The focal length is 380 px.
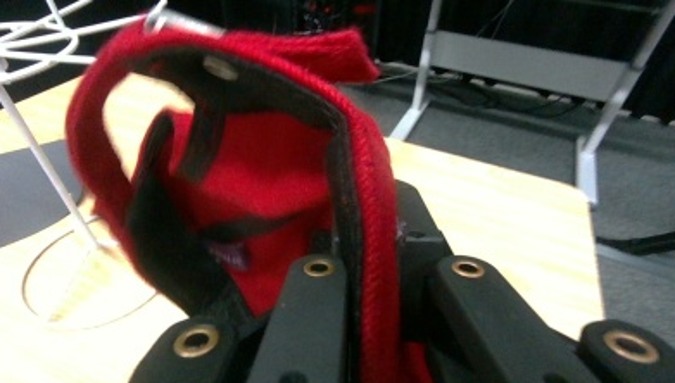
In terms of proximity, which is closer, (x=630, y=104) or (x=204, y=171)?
(x=204, y=171)

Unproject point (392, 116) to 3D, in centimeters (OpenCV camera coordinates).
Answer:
(26.6, -36.3, 181.8)

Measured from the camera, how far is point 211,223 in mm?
143

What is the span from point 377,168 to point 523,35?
205.8 centimetres

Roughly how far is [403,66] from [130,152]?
6.346 ft

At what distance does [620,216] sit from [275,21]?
1.505 m

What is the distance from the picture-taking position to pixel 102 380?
26.8 centimetres

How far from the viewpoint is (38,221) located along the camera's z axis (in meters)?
0.383

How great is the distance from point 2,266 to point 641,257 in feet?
4.849

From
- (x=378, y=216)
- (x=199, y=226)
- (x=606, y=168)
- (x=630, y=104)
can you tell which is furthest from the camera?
(x=630, y=104)

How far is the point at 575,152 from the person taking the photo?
5.290 ft

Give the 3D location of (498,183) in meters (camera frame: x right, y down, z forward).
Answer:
(0.197, -0.010, 0.463)

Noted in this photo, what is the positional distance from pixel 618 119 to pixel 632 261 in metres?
1.033

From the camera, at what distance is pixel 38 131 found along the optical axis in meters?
0.511

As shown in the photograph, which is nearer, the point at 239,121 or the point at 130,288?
the point at 239,121

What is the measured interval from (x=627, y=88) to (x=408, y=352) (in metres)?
1.707

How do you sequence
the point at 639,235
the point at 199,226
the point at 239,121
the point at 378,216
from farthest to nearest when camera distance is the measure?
1. the point at 639,235
2. the point at 199,226
3. the point at 239,121
4. the point at 378,216

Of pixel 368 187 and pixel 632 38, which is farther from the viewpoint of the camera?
pixel 632 38

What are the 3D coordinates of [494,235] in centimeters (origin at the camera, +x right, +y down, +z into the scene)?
(16.6, 4.7, 39.6)

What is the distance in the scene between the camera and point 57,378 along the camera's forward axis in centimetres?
26.8

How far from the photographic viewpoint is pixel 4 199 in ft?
1.336

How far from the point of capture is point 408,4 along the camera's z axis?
6.436 ft

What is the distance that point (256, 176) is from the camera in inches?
4.99
